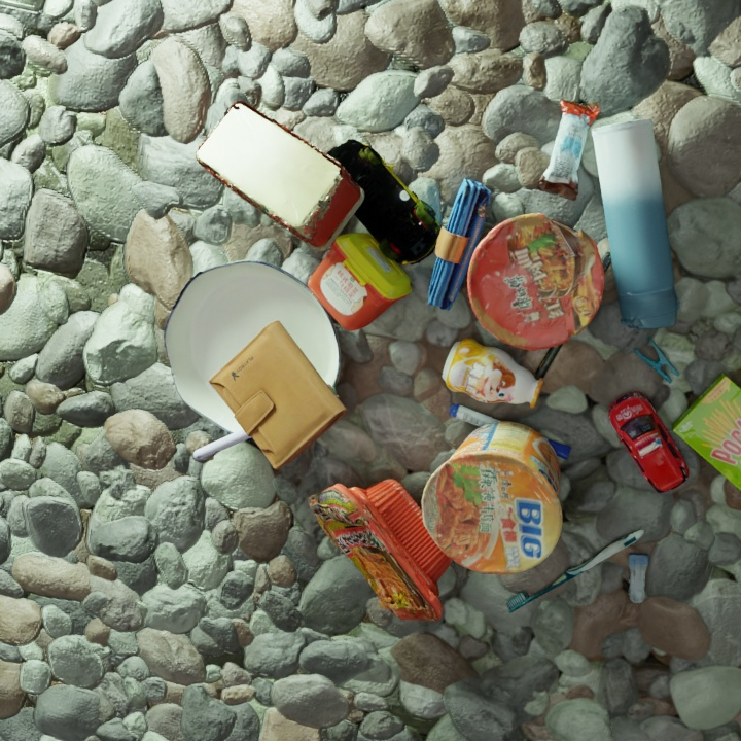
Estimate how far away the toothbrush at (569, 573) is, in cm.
110.8
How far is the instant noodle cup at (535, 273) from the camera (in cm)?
98.8
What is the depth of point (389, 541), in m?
1.026
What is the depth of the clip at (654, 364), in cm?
104.6
